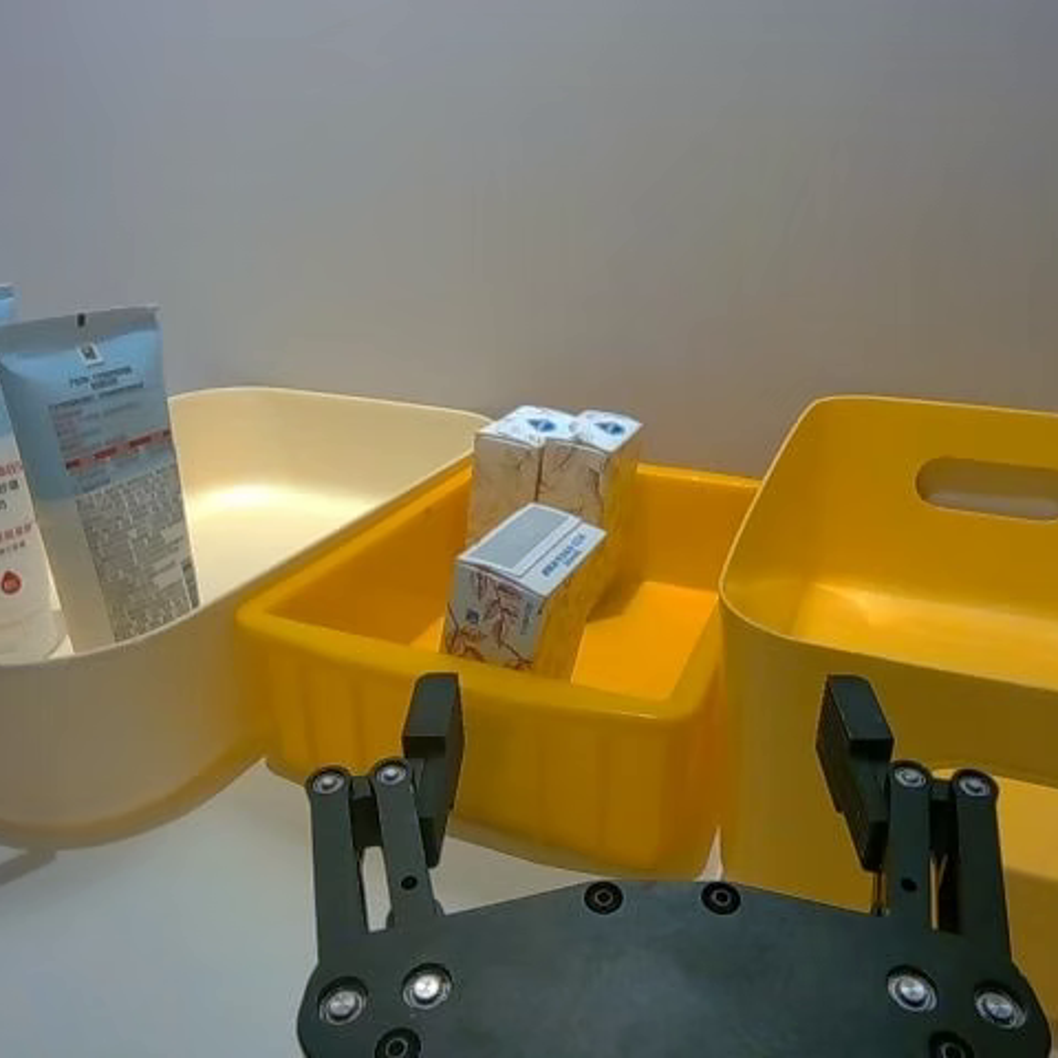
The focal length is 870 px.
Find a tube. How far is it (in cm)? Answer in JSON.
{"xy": [84, 380], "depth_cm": 32.2}
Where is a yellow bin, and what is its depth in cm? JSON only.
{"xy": [1054, 589], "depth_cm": 46.8}
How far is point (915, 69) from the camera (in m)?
0.417
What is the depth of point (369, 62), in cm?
51.4
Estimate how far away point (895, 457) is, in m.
0.477
